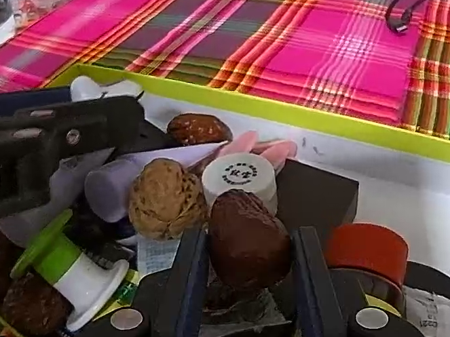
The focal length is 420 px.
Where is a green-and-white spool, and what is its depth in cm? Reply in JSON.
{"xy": [71, 272], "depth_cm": 12.6}
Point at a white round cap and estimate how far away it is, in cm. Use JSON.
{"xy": [239, 177], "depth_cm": 15.2}
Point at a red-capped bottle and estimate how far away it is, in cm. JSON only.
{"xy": [366, 251], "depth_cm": 12.3}
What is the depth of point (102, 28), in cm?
37.7
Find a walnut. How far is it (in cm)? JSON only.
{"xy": [166, 199], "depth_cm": 13.6}
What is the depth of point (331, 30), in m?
0.33
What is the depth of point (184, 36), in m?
0.34
